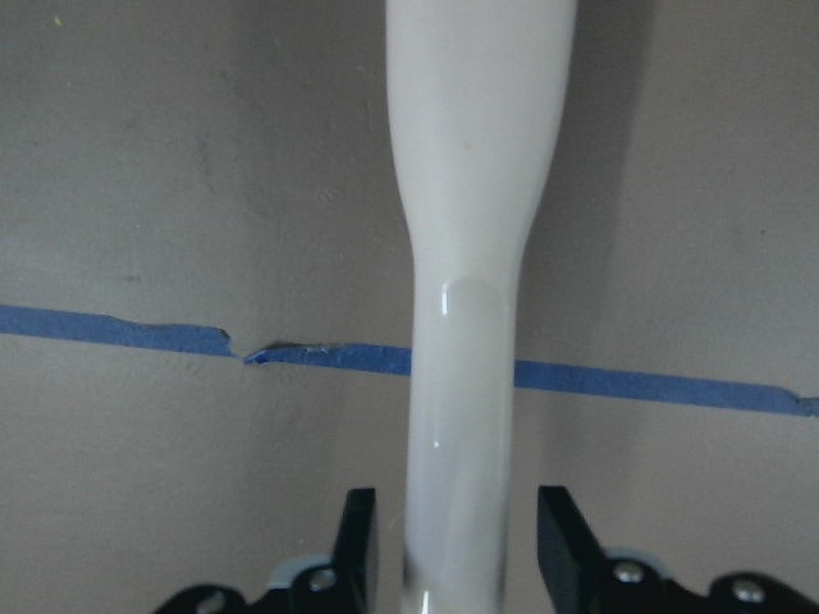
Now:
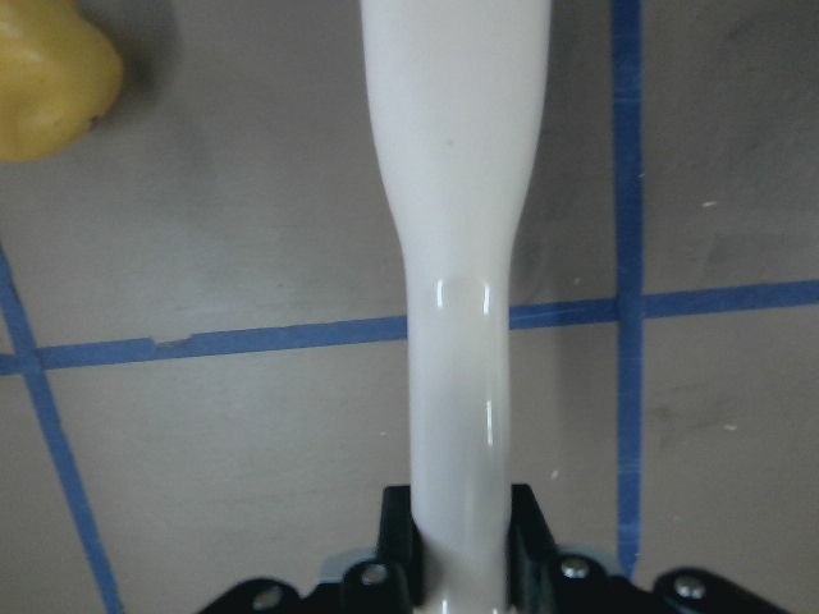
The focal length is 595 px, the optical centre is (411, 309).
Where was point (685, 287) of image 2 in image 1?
out of view
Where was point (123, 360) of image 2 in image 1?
out of view
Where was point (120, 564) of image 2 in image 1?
out of view
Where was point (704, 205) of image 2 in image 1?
out of view
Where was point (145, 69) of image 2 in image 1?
out of view
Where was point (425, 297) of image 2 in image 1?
moved
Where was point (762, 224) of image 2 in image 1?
out of view
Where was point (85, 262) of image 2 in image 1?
out of view
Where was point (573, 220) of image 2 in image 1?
out of view
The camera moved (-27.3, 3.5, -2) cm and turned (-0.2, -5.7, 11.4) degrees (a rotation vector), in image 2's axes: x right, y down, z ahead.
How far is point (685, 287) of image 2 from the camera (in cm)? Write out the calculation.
Match in image 1: out of view, so can't triangulate
Depth by eye ≈ 22.6 cm
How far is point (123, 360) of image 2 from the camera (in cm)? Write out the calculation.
Match in image 1: out of view, so can't triangulate
Depth by eye ≈ 24.4 cm
